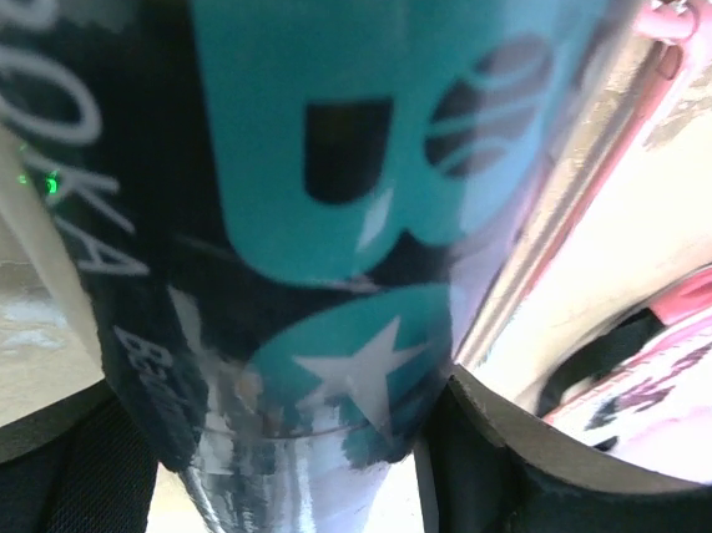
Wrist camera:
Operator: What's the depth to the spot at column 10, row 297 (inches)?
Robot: 4.6in.
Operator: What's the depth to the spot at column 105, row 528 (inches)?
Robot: 3.6in.
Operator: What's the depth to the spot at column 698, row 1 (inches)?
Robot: 5.2in.
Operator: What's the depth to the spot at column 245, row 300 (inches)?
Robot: 2.5in.
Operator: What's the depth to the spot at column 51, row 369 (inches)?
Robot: 5.6in.
